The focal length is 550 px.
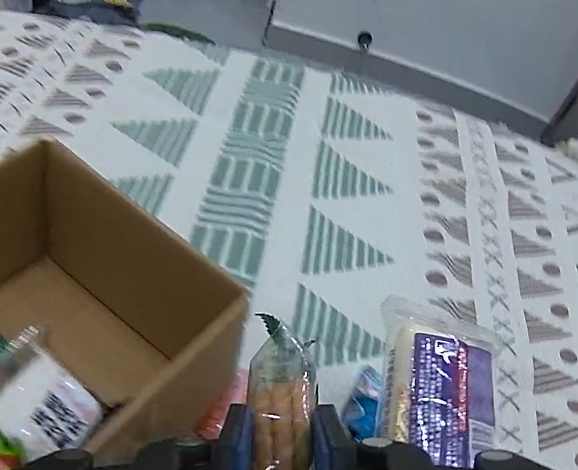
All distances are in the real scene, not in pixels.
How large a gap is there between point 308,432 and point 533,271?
0.373 metres

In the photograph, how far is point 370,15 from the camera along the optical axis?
4.698 feet

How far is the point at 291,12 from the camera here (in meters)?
1.464

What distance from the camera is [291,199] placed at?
43.0cm

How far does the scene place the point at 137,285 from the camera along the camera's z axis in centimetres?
28.6

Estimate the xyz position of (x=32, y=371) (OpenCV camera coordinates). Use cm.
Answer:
(-12.6, 6.5, 24.2)

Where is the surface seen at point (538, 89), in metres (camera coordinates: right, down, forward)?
(0.752, -0.453, 1.499)

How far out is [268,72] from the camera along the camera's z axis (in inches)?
21.51

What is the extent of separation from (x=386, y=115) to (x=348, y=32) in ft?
3.424

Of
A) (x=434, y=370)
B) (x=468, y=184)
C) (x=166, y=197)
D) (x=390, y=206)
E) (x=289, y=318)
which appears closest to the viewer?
(x=434, y=370)

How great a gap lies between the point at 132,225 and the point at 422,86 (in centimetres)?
140.3

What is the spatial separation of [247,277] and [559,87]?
1478 millimetres

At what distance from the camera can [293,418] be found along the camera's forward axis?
13.6 centimetres

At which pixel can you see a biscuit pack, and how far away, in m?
(282, 415), 0.137 m

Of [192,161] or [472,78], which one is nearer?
[192,161]

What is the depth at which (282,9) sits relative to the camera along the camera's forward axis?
4.790ft

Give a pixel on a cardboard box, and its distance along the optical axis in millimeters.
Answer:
(113, 267), 291 millimeters

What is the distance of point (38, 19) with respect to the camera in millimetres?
535

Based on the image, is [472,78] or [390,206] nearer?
[390,206]
